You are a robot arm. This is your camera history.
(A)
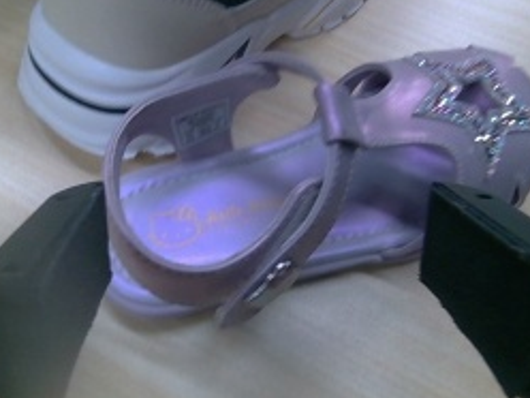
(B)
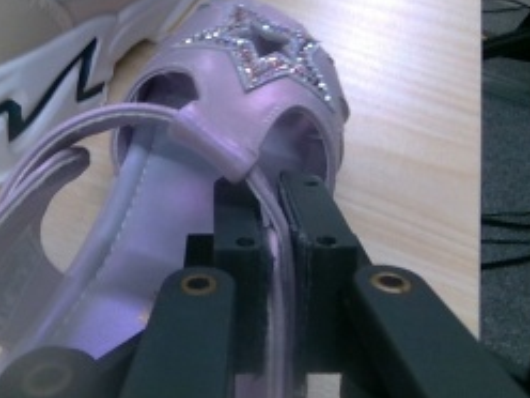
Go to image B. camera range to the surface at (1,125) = 12.8 cm.
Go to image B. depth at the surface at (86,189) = 14.8 cm.
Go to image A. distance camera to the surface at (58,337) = 7.0 cm.
